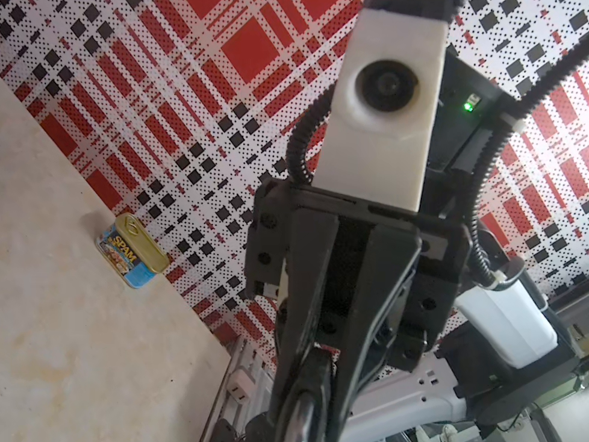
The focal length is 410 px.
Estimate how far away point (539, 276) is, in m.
0.732
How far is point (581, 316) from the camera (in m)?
0.720
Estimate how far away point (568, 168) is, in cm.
67.0
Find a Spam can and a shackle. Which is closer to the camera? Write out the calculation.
Spam can: at (134, 252), depth ≈ 60.3 cm
Shackle: at (300, 423), depth ≈ 9.9 cm
Comparison: 9.9 < 60.3
Answer: shackle
